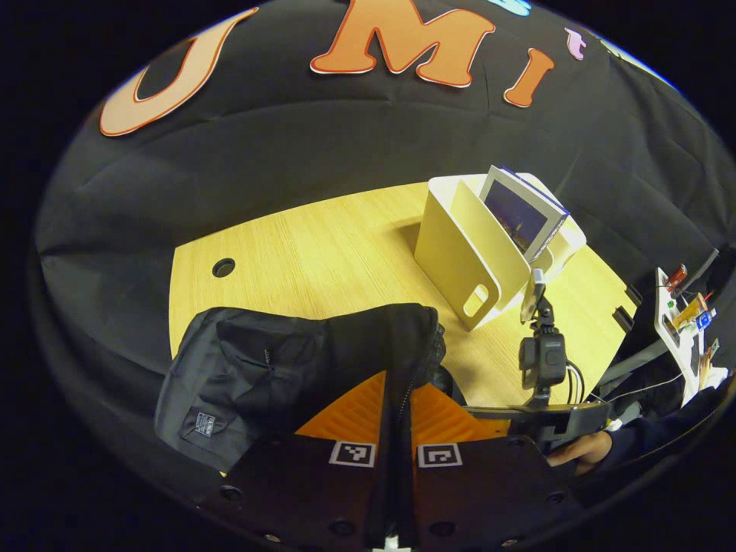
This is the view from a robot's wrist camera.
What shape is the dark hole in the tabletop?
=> Round
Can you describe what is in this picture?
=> A gripper with orange fingers is at a black fabric bag beside a light wooden table, which holds a cream organizer with books in it, in front of a dark backdrop with colourful letters.
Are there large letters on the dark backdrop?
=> Yes, there are.
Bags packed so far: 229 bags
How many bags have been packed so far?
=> So far, 229 bags have been packed.
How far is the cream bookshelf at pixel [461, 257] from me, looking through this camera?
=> Around 0.371 metres.
